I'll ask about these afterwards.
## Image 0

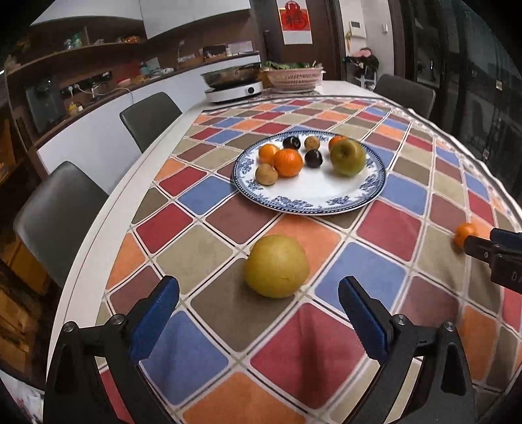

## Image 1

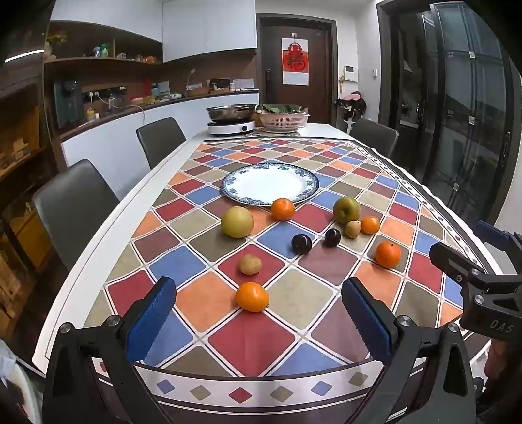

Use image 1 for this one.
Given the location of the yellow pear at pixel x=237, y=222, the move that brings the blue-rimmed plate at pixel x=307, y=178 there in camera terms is 145 millimeters left, 104 millimeters down and 171 millimeters back.
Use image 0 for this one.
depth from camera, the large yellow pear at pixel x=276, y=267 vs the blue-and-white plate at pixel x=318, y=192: closer
